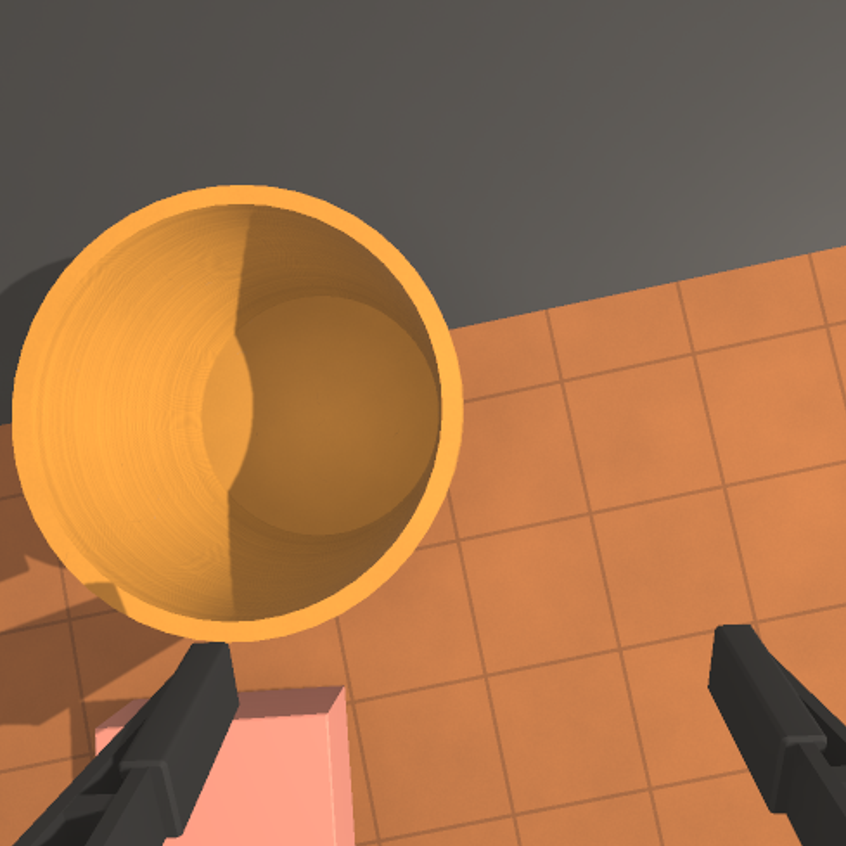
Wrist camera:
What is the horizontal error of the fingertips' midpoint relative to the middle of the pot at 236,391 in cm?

7 centimetres

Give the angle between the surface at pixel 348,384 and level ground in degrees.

0 degrees

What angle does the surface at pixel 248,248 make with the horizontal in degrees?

84 degrees

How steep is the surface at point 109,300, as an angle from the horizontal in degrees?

87 degrees

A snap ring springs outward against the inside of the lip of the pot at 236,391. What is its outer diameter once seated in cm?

10 centimetres

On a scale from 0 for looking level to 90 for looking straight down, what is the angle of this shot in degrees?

83 degrees

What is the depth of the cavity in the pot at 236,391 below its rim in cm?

7 centimetres

